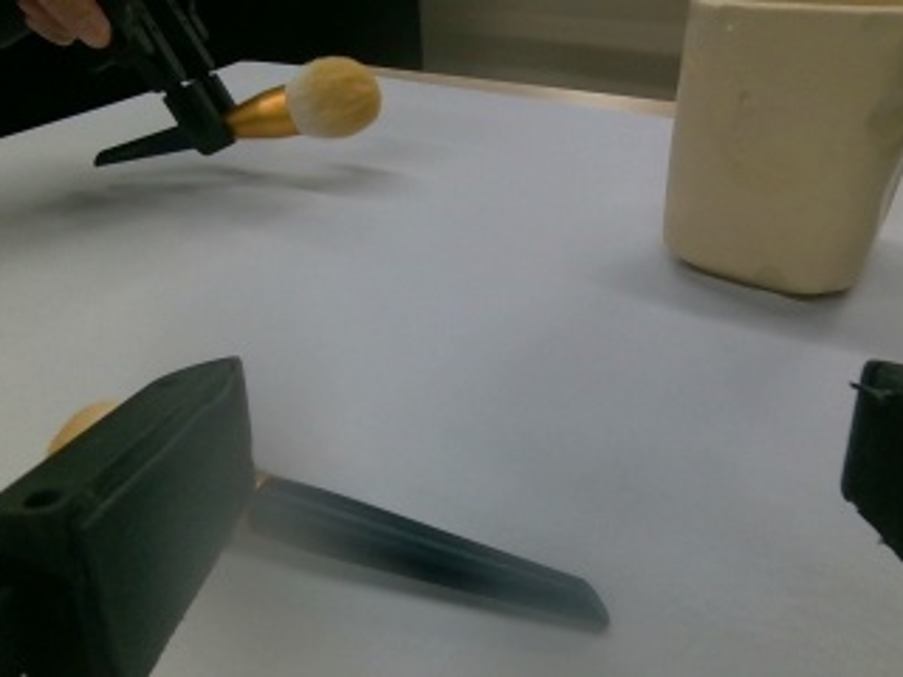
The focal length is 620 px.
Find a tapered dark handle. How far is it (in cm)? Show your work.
Position in the image: (308, 517)
Opposite edges: (424, 579), (440, 531)
Size in the image = sqrt((440 - 424)**2 + (579 - 531)**2) = 51 px
Actual size ~ 1.3 cm
Depth = focal length * actual size / size in the image = 620 * 1.3 / 51 = 15.8 cm
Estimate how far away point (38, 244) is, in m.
0.339
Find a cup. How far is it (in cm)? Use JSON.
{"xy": [808, 71], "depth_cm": 20.1}
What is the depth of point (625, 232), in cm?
30.5
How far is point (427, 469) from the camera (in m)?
0.194
